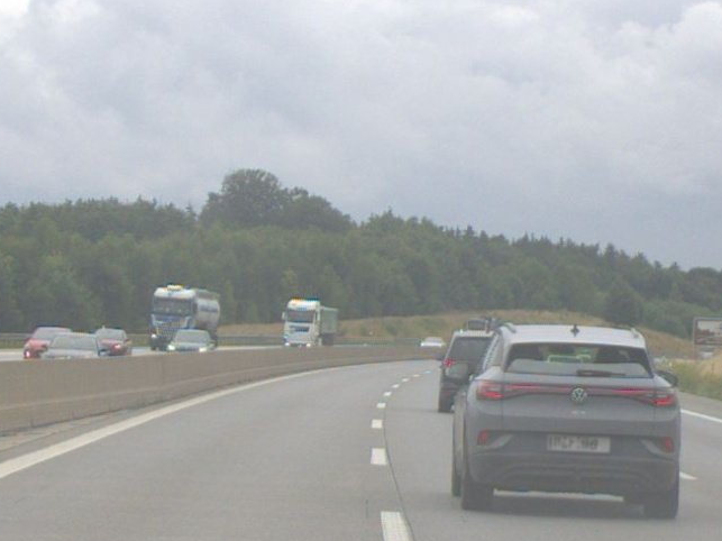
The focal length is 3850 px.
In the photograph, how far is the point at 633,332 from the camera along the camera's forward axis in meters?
30.9

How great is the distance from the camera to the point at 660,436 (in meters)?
30.2

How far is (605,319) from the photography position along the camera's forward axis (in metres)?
30.9

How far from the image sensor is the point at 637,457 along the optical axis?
30298 millimetres
